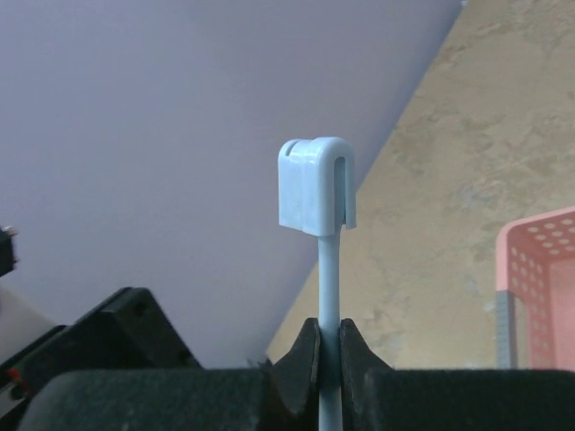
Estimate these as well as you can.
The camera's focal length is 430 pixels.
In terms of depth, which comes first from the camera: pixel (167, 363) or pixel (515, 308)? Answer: Pixel (167, 363) is in front.
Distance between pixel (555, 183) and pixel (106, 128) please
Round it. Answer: The distance is about 0.54 meters.
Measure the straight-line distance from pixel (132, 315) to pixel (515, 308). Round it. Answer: Roughly 0.30 meters in a straight line.
